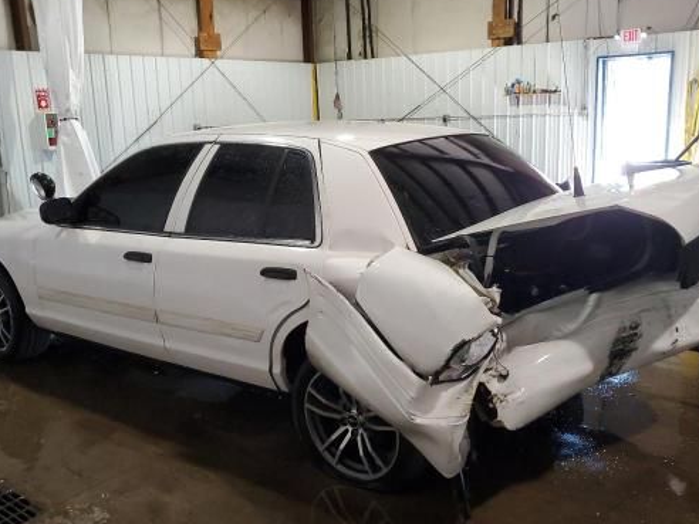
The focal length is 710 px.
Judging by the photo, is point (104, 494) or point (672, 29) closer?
point (104, 494)

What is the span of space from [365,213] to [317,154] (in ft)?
1.41

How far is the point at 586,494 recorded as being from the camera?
9.78 feet

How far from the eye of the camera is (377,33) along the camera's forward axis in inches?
511

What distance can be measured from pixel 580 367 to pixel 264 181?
64.5 inches

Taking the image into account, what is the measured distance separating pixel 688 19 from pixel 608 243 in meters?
8.01

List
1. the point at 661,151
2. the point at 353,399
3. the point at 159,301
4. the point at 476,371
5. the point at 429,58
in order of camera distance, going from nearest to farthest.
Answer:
the point at 476,371
the point at 353,399
the point at 159,301
the point at 661,151
the point at 429,58

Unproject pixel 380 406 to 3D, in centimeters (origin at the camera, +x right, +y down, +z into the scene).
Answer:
(11, 53, 260)

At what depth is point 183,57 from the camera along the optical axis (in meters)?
11.5

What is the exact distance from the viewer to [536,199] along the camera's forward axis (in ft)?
11.7

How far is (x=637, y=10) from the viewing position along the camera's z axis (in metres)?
10.1

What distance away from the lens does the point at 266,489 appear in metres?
3.14

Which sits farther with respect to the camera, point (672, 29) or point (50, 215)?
point (672, 29)

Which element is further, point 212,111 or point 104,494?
point 212,111

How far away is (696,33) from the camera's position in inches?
361

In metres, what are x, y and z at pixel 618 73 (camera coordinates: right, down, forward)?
(3.72, -2.61, 9.86)

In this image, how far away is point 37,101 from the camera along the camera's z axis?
916 cm

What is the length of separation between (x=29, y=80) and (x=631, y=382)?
8.45m

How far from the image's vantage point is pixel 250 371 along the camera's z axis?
3.34m

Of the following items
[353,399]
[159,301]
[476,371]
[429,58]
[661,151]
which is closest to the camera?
[476,371]

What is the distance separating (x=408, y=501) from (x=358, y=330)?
863 millimetres

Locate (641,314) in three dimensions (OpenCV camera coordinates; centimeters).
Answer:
(126, 23, 305)

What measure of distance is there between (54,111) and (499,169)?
23.9 ft
